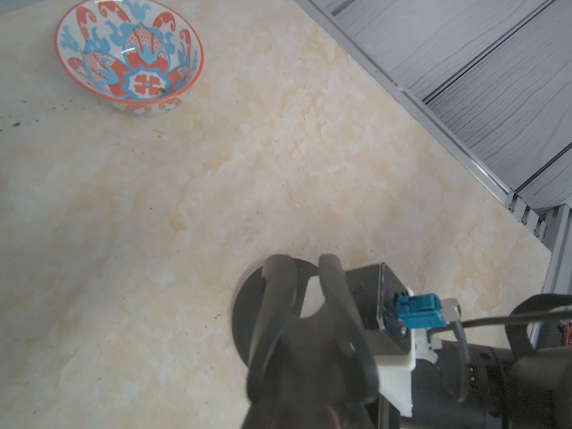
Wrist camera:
closest to lens, the clip-topped pole near (247, 316) or the point at (571, 71): clip-topped pole near (247, 316)
closest to lens, the point at (60, 116) or the point at (242, 26): point at (60, 116)
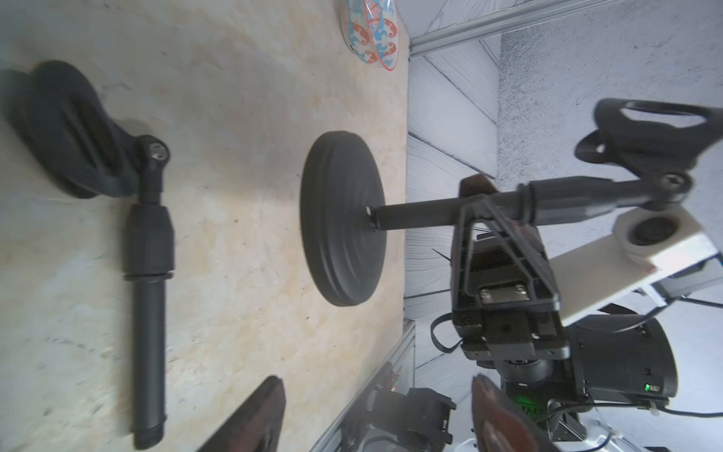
closest to lens, the point at (324, 277) or the point at (131, 133): point at (324, 277)
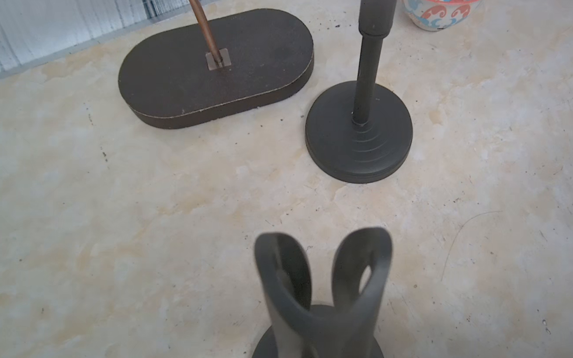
closest to lens, the point at (125, 171) or the point at (243, 15): point at (125, 171)
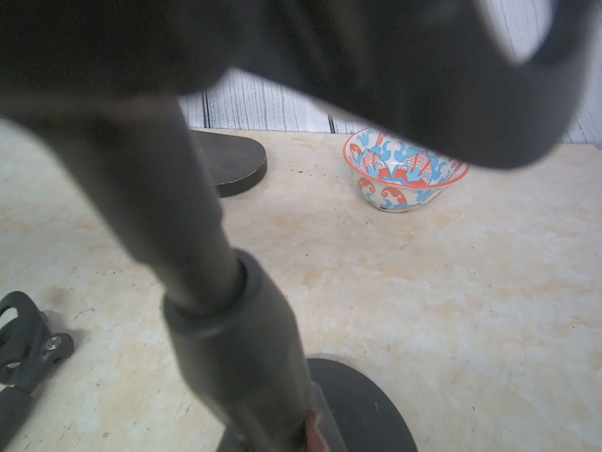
closest to lens, the point at (320, 429) or the point at (490, 293): point at (320, 429)
